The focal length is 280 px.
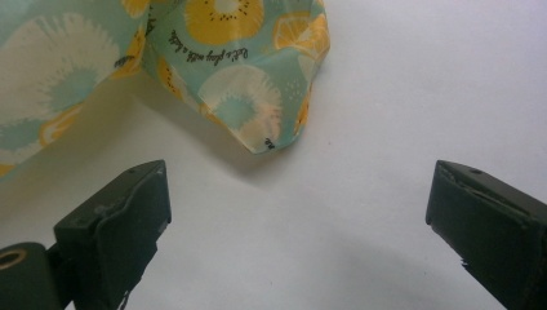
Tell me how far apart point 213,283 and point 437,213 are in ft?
0.344

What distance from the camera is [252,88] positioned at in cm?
13.7

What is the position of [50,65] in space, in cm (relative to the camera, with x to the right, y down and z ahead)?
(-7.6, -3.1, 9.5)

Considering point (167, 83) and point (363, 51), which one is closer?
point (167, 83)

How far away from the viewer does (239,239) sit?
0.147 metres

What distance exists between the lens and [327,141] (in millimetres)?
171

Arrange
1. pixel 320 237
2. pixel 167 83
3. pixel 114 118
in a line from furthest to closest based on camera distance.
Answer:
pixel 114 118 > pixel 167 83 > pixel 320 237

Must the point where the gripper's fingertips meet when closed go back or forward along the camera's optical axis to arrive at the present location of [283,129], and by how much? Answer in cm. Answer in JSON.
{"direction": "forward", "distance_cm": 3.1}

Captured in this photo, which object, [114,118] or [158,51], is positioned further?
[114,118]

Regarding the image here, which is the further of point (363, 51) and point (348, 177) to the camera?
point (363, 51)

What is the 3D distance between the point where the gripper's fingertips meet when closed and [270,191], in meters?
0.049

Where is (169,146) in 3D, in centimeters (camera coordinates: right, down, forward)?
(-6.5, -0.5, 17.8)

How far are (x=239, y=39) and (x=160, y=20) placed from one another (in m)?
0.052

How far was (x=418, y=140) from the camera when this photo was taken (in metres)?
0.166

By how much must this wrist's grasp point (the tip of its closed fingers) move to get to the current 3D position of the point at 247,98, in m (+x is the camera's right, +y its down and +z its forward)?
(-0.022, -0.034, 0.025)

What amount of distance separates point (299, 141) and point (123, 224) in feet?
0.397

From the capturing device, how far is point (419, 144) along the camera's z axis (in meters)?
0.165

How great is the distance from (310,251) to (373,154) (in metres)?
0.067

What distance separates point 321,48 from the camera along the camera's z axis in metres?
0.171

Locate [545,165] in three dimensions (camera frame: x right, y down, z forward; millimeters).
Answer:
(149, 6, 153)

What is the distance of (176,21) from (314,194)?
0.123 m

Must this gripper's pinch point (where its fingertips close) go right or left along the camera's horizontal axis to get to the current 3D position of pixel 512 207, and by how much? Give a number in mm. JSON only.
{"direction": "right", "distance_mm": 47}

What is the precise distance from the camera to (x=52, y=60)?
95 millimetres

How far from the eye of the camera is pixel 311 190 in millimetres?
157

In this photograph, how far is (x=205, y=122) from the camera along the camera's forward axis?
0.185m

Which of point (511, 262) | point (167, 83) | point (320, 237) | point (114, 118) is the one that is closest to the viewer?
point (511, 262)

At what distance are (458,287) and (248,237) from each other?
0.102m
